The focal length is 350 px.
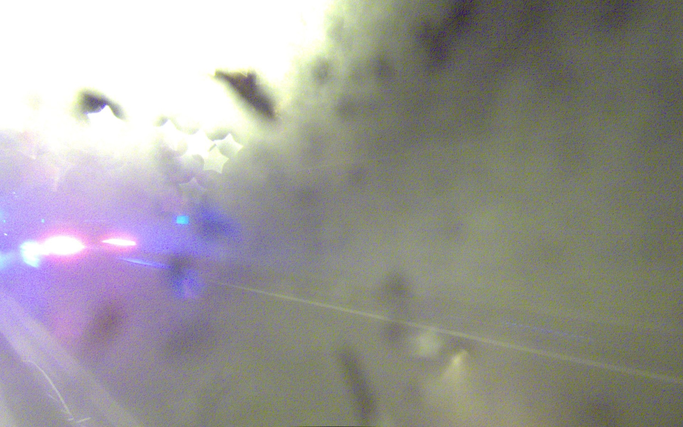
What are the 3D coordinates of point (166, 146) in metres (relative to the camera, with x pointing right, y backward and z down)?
(-6.29, -13.14, -2.36)

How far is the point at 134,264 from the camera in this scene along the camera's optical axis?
7.86m

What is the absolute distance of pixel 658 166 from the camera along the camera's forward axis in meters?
4.53

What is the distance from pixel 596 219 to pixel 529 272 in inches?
44.5

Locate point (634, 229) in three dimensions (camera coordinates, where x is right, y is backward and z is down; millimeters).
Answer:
(3924, -4667, 216)

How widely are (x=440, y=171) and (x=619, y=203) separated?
2.62m

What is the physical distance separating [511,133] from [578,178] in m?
1.14

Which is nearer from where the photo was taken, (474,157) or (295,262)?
(474,157)

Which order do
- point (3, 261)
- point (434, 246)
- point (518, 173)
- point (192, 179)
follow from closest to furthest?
point (518, 173) → point (434, 246) → point (192, 179) → point (3, 261)

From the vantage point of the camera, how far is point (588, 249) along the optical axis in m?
4.93

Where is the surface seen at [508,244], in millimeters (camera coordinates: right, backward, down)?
(2721, -5618, 502)

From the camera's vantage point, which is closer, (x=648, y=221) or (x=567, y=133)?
(x=648, y=221)

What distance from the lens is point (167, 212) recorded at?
1402cm

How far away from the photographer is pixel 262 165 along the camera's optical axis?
9.83 metres

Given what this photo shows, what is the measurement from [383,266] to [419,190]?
1619 millimetres

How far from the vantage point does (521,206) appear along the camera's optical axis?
18.3ft

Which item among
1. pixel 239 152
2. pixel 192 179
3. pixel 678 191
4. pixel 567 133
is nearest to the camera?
pixel 678 191

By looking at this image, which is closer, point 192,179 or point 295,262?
point 295,262

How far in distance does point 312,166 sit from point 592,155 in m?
5.52

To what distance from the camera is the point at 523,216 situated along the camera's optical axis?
5.52 m

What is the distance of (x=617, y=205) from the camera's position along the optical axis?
15.7 ft

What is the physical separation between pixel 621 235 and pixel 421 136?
340 centimetres

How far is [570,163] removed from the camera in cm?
510
